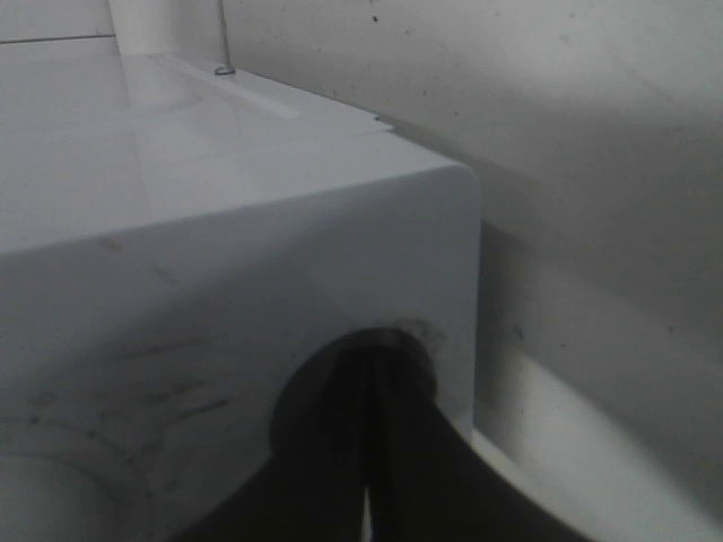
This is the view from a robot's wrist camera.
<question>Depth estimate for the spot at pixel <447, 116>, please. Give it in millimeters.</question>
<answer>134 mm</answer>
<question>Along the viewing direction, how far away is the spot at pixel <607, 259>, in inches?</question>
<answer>3.8 in</answer>
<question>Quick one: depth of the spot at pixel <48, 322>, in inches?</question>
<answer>2.9 in</answer>
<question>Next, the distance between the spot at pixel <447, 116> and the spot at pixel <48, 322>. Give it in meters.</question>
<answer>0.095 m</answer>
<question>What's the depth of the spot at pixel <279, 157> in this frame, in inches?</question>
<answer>4.2 in</answer>
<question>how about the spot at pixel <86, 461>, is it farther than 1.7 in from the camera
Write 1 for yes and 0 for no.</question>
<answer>1</answer>
